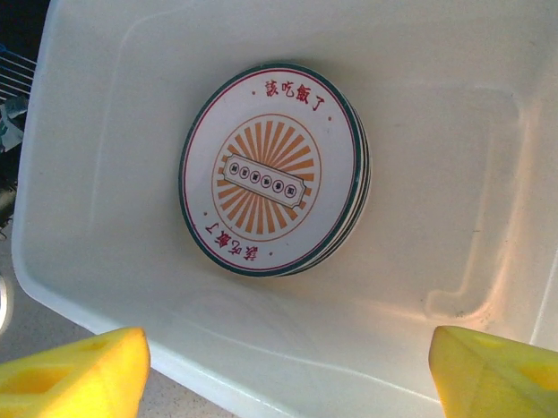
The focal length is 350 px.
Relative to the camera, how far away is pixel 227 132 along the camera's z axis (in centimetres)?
32.8

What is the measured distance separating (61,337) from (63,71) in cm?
43.1

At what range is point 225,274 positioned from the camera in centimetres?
33.0

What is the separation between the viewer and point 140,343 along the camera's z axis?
0.09m

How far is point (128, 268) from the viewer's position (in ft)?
0.96

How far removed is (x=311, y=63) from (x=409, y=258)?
18.3cm

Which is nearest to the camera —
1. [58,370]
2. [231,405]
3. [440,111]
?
[58,370]

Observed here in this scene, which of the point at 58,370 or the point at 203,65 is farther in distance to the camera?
the point at 203,65

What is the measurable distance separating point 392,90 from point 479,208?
0.12 meters

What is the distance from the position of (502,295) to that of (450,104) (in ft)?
0.49

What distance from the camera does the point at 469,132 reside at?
0.27 meters

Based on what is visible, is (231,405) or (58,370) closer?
(58,370)

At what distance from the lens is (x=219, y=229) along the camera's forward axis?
0.32 m

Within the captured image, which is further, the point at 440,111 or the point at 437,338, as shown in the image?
the point at 440,111

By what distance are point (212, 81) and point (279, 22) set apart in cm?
11.1

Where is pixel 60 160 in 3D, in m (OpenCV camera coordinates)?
(-0.162, -0.036, 0.261)

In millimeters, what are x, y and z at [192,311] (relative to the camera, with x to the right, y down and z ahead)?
(-56, 66, 226)

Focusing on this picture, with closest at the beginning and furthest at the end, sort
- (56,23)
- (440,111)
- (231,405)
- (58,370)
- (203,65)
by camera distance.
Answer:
(58,370) → (231,405) → (56,23) → (440,111) → (203,65)

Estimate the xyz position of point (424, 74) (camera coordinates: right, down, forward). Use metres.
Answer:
(0.119, -0.109, 0.284)

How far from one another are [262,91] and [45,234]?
20.5cm

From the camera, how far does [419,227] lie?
0.28 metres

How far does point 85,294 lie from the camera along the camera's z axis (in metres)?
0.22

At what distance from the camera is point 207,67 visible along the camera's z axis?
0.33m
